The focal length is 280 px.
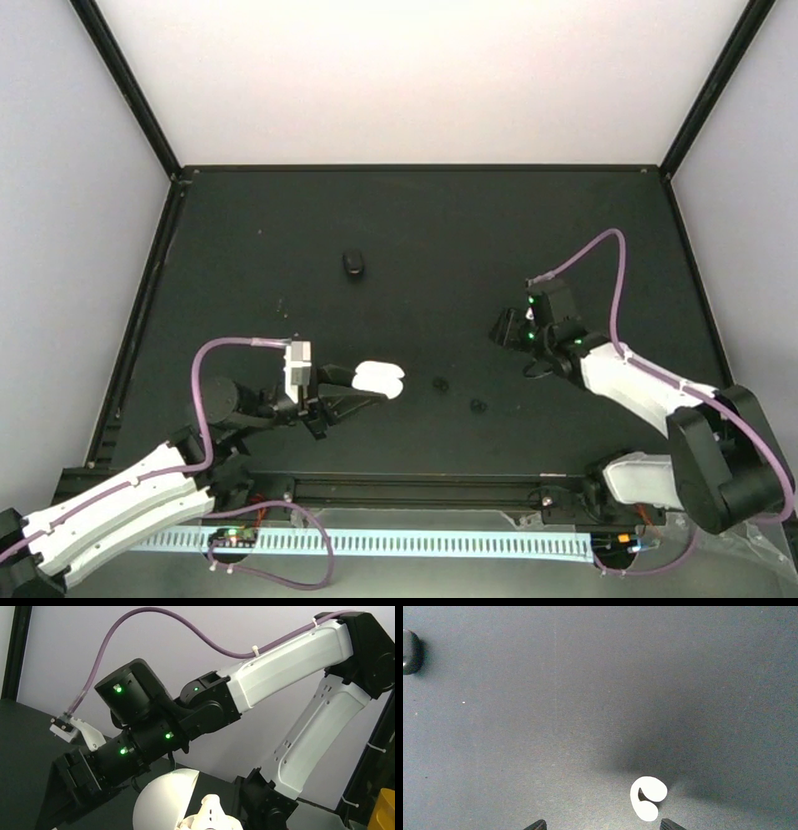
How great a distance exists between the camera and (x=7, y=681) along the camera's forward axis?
830 millimetres

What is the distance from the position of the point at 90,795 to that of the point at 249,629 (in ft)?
1.742

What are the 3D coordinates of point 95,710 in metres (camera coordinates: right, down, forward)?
(-0.285, -0.024, 0.808)

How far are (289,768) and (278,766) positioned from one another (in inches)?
0.65

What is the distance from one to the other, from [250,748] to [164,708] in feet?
1.504

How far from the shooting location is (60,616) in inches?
30.60

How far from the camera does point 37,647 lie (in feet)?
2.655

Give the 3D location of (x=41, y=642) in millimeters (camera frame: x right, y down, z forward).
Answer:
(-439, -213, 804)

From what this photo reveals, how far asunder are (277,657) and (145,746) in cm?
19.8

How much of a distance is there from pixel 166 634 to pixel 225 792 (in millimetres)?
428

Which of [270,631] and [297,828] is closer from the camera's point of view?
[297,828]

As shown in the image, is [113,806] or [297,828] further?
[297,828]

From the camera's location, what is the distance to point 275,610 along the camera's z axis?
26.31 inches

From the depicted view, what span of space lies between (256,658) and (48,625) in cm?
67.9

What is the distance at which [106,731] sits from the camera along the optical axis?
81.5 centimetres

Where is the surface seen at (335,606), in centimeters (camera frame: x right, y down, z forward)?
(32.7, -26.4, 64.3)

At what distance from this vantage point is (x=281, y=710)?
722 mm

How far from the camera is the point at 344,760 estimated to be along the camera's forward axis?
72.9 centimetres

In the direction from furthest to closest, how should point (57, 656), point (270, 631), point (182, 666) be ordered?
point (57, 656)
point (182, 666)
point (270, 631)

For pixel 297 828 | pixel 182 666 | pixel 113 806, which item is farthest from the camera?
pixel 182 666

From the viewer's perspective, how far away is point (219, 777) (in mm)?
788

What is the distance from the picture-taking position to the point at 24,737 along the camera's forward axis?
2.156 ft

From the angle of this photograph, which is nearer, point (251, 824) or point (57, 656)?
point (251, 824)
